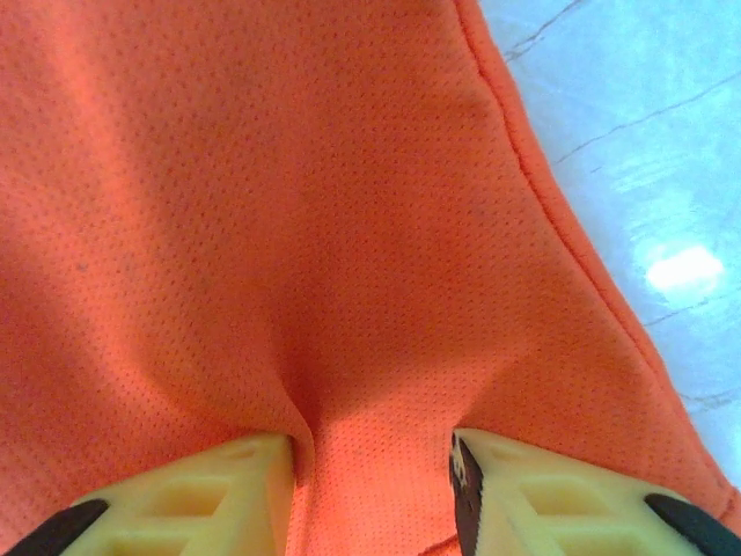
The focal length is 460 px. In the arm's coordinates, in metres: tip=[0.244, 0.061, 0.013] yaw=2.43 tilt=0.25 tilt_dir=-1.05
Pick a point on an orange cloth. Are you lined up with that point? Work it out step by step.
Orange cloth: at (286, 217)
Going straight down, the gripper lands at: (372, 451)
Offset right in the picture ≈ -0.015 m
Offset up in the picture ≈ 0.048 m
Picture right, in the arm's axes = (cos(yaw), sin(yaw)) = (cos(2.43), sin(2.43)) = (-0.757, 0.653)
Picture up, in the arm's axes = (-sin(yaw), cos(yaw)) = (-0.653, -0.757)
Move = offset right × picture right + offset up × picture up = -0.015 × (-0.757, 0.653) + 0.048 × (-0.653, -0.757) = (-0.020, -0.046) m
New position = tip + move = (0.244, 0.061) + (-0.020, -0.046) = (0.224, 0.015) m
Distance to move = √((-0.020)² + (-0.046)²) = 0.050 m
Lined up (within 0.02 m)? 0.050 ≥ 0.02, so no
